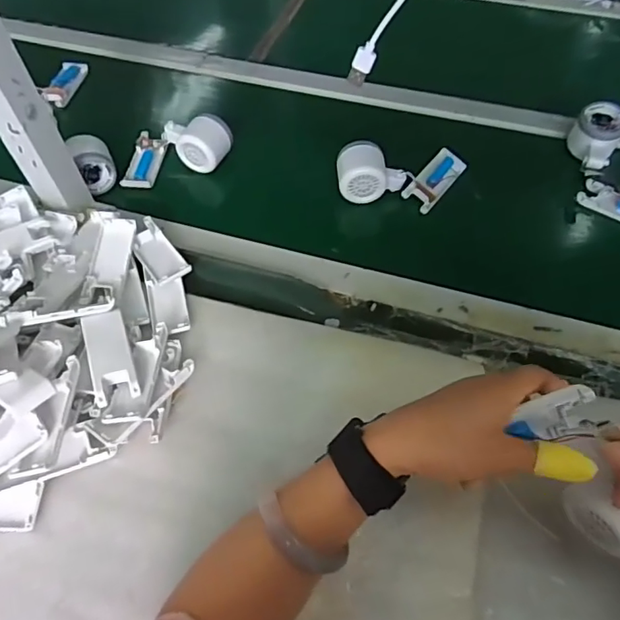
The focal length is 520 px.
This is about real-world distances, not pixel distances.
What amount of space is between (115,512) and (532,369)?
1.159 ft

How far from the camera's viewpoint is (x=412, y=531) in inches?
16.59

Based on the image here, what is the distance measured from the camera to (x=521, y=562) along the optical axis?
1.376ft

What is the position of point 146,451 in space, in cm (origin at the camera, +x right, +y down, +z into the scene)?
(-14.5, 12.5, 46.4)

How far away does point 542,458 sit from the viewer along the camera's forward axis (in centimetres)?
32.6

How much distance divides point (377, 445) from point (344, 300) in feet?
0.711

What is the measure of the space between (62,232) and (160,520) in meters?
0.341

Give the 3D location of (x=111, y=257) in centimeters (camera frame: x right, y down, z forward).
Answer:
(-21.5, -5.7, 56.8)

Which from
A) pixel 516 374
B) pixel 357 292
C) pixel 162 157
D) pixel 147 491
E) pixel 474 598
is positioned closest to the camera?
pixel 516 374

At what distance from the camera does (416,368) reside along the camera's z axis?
19.73 inches

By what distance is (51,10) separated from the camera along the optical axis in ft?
3.889

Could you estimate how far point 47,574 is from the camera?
1.375 feet

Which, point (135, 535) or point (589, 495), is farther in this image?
point (135, 535)

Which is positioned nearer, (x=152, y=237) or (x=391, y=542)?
(x=391, y=542)

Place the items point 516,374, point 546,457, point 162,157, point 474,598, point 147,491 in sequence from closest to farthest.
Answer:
point 546,457
point 516,374
point 474,598
point 147,491
point 162,157

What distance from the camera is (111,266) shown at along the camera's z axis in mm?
565

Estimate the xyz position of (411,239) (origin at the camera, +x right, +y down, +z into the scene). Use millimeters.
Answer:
(131, -91, 674)

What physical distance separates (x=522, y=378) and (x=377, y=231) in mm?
369

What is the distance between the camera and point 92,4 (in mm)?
1182

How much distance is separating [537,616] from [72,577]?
365mm

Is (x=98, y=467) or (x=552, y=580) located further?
(x=98, y=467)

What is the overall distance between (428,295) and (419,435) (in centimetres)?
23.4

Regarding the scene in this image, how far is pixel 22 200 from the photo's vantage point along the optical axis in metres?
0.595
